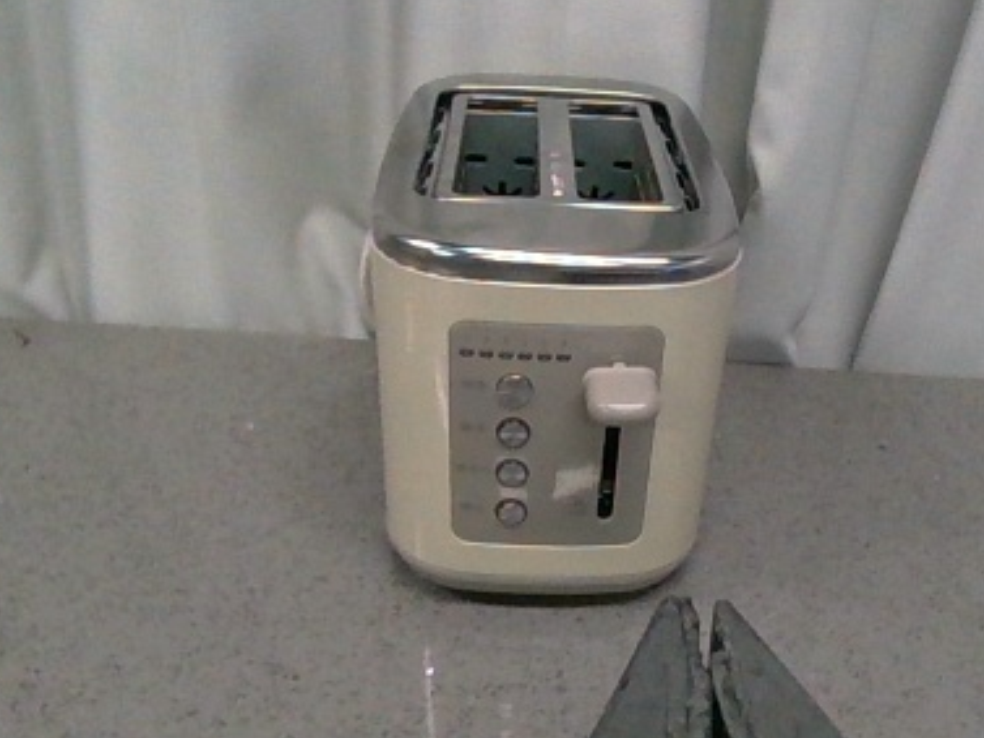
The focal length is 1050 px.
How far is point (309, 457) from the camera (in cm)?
58.8
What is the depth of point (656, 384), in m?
0.41
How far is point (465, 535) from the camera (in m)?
0.46
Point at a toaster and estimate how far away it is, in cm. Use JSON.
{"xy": [549, 272], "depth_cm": 38.8}
